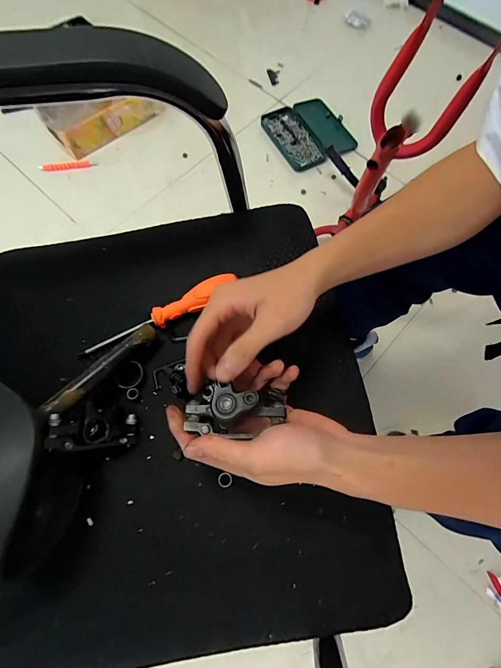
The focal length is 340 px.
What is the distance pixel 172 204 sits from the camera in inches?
41.21

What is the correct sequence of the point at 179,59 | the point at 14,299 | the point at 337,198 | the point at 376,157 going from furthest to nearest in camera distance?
the point at 337,198, the point at 376,157, the point at 14,299, the point at 179,59

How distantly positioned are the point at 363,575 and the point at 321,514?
0.206ft

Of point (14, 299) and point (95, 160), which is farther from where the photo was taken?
point (95, 160)

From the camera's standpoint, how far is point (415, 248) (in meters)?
0.314

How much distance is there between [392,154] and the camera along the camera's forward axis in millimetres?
601

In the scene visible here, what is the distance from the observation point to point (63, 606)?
0.302 m

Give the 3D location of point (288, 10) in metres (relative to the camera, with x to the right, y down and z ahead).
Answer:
(0.163, -1.399, 1.454)

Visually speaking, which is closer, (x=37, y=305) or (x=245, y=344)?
(x=245, y=344)

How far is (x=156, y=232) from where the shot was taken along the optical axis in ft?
1.450

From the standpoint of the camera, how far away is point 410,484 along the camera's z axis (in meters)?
0.241

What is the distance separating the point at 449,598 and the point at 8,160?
163.5 cm

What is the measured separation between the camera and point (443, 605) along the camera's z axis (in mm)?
716

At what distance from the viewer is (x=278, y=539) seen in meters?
0.319

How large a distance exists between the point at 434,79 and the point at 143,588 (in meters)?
1.722

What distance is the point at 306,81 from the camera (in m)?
1.201

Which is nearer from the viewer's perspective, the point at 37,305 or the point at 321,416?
the point at 321,416

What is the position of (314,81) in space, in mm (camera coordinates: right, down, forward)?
(229, -910, 1210)

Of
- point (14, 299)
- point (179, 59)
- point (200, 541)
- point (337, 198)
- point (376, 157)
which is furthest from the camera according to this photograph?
point (337, 198)

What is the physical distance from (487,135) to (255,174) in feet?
2.798

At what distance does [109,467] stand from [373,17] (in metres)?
1.811

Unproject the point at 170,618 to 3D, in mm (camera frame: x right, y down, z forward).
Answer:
(-73, 257, 303)

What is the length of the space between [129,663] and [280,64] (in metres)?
1.560
